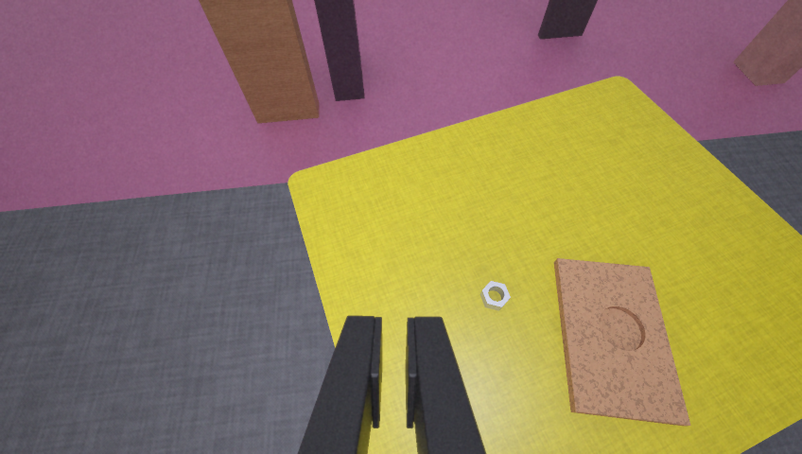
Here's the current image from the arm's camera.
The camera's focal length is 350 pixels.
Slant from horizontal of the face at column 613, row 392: 0°
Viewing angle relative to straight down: 30°
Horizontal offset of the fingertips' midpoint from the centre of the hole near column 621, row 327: 6.8 inches
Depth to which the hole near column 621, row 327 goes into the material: 0.2 inches
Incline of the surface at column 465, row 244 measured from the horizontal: 0°
